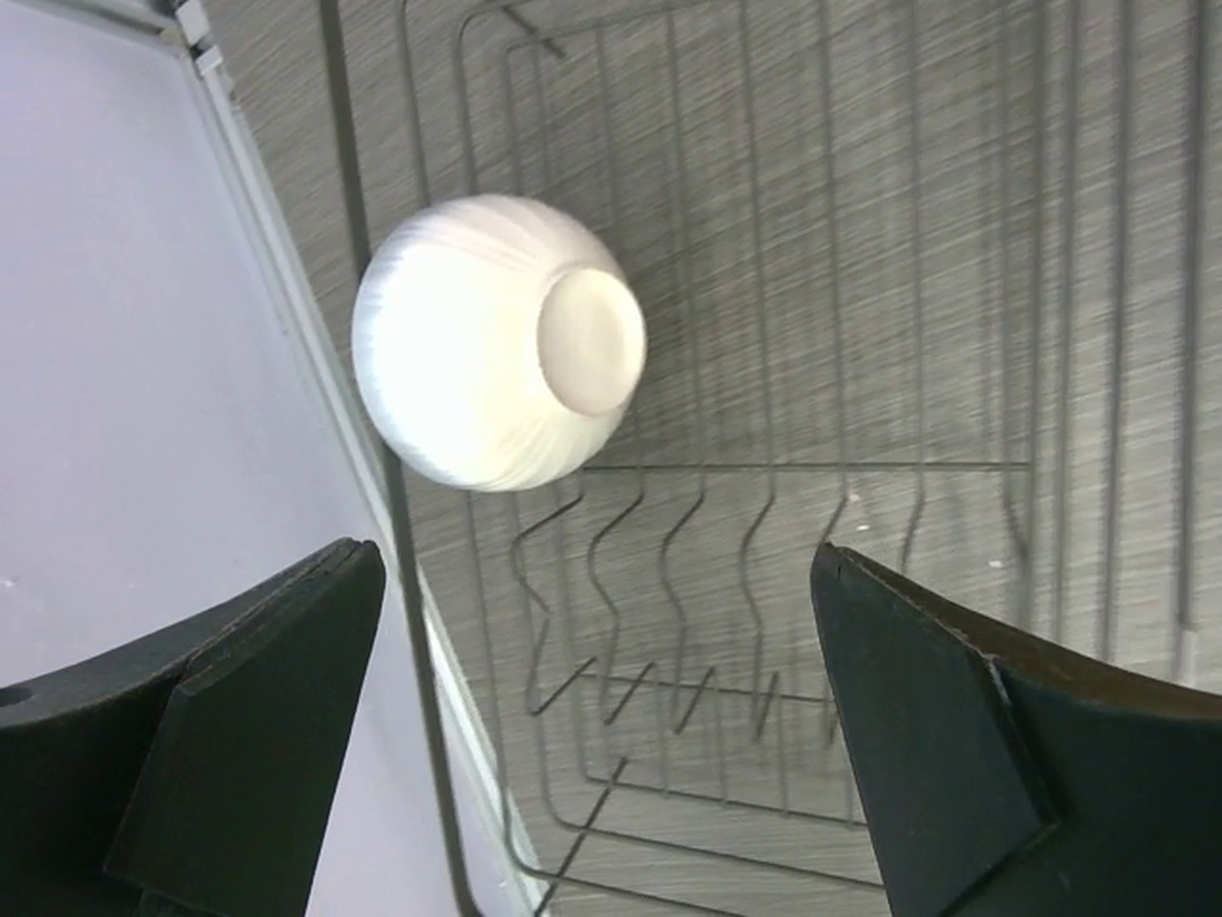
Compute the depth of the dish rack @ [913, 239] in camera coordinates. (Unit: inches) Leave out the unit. 11.9
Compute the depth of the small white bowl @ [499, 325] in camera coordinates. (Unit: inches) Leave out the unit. 9.7
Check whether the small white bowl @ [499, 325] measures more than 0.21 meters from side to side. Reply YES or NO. NO
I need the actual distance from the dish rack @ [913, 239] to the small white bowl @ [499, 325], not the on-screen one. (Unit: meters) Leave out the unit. 0.175
